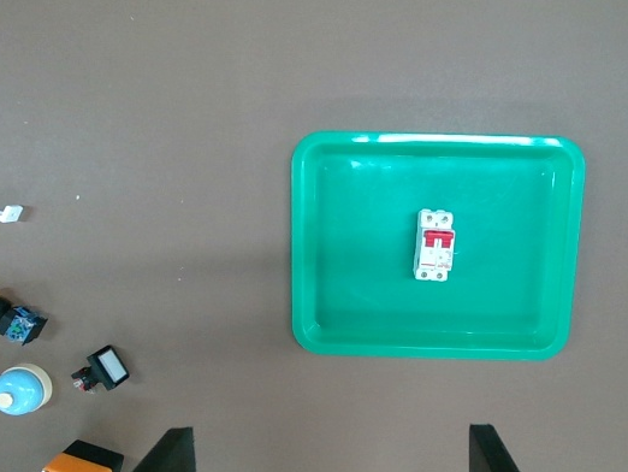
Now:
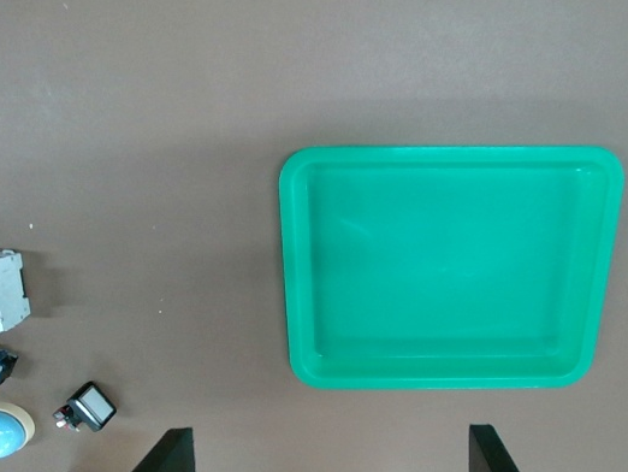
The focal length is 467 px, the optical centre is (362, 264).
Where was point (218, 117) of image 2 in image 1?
[245, 109]
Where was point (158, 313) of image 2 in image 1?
[177, 281]
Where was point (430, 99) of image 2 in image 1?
[421, 98]
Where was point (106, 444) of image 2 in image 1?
[115, 411]
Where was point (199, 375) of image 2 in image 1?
[208, 342]
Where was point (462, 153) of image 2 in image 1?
[447, 141]
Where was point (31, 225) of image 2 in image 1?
[78, 197]
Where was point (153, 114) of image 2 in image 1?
[191, 105]
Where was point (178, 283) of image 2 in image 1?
[198, 253]
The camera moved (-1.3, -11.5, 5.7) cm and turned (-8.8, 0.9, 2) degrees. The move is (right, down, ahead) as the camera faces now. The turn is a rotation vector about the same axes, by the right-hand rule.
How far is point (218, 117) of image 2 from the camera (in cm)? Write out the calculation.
In image 1: (245, 109)
Lens distortion: small
Corrected for the turn = (245, 109) rotated by (8.8, -0.9, -2) degrees = (222, 28)
Parallax in y = 28 - 117 = -89 px
Pixels from centre = 28 - 264 = -236 px
Depth = (focal length · move down - pixels from centre · move ahead) / parallax = (467 · (-11.5) - (-236) · 5.7) / (-89) = (-5370.5 - (-1345.2)) / (-89) = -4025.3 / (-89) = 45.2 cm
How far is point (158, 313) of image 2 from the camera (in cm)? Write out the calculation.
In image 1: (177, 281)
Lens distortion: small
Corrected for the turn = (177, 281) rotated by (8.8, -0.9, -2) degrees = (167, 216)
Parallax in y = 216 - 313 = -97 px
Pixels from centre = 216 - 264 = -48 px
Depth = (focal length · move down - pixels from centre · move ahead) / parallax = (467 · (-11.5) - (-48) · 5.7) / (-97) = (-5370.5 - (-273.6)) / (-97) = -5096.9 / (-97) = 52.5 cm
